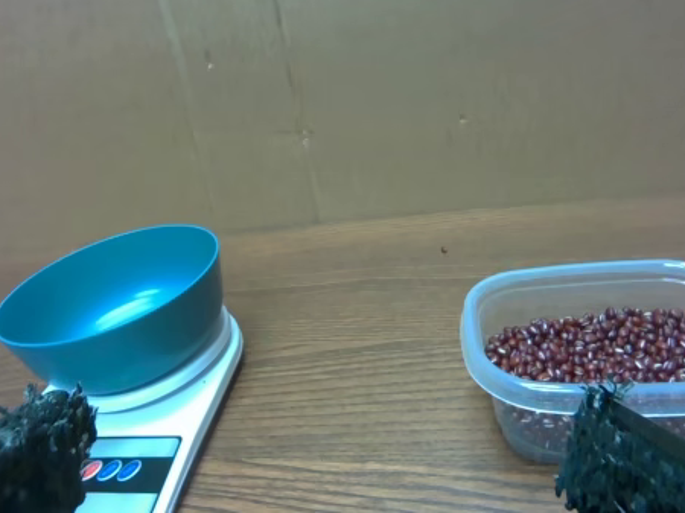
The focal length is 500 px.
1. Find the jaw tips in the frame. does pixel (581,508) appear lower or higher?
lower
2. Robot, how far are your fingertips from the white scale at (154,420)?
29.0 cm
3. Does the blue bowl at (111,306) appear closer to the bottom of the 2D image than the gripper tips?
no
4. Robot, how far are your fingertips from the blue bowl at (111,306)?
40.2 cm
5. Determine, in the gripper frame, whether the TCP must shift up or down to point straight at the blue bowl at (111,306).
down
